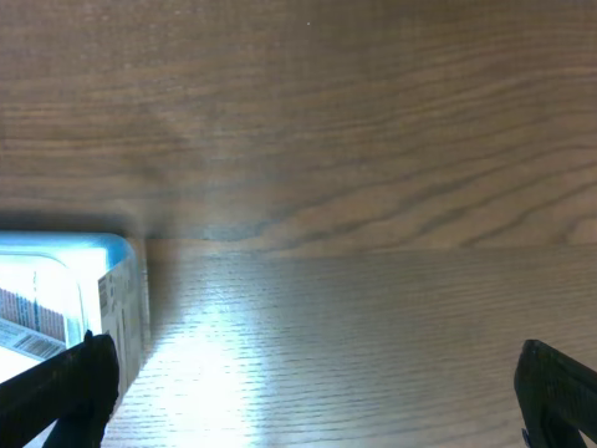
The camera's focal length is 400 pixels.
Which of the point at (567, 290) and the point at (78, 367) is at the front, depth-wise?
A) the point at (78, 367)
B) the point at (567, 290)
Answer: A)
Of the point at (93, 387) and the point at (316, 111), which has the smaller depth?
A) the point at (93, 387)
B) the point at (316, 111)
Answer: A)
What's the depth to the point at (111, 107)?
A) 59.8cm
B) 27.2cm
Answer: B)
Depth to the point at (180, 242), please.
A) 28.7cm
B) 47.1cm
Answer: A)
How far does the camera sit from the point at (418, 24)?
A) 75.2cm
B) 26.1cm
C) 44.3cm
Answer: B)
